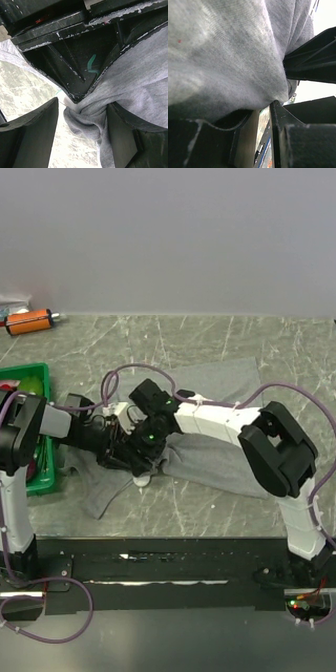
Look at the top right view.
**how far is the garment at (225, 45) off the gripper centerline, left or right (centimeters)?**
1.6cm left

